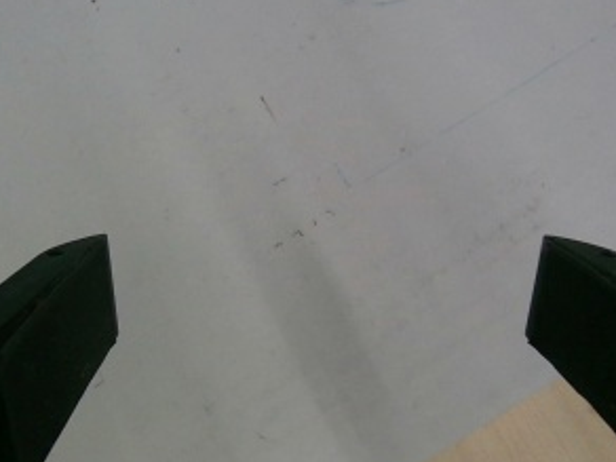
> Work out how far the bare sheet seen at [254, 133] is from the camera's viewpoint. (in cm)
approximately 22.8 cm
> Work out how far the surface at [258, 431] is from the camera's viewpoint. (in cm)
approximately 20.3 cm
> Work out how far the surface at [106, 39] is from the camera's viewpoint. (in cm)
approximately 23.8 cm
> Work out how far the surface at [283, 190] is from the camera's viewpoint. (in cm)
approximately 22.2 cm
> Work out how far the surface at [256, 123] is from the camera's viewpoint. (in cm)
approximately 22.9 cm
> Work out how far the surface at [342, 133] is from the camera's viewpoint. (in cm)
approximately 22.7 cm
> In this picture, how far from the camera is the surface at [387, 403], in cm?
approximately 20.5 cm
